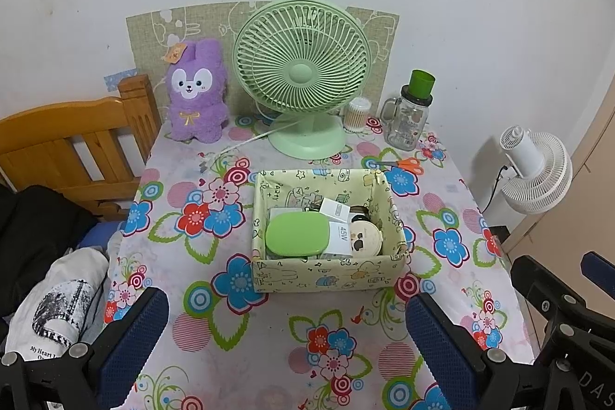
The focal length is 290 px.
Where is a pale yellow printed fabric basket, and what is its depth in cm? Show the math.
Pixel: (350, 186)
Endpoints: (330, 169), (330, 290)
Size in pixels = 290 − 169 = 121 px
Real size ≈ 17.6 cm
Depth = focal length × real size / size in pixels = 290 × 17.6 / 121 = 42.2 cm
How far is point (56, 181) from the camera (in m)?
0.719
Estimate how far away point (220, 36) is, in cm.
51.8
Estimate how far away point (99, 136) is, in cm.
62.5
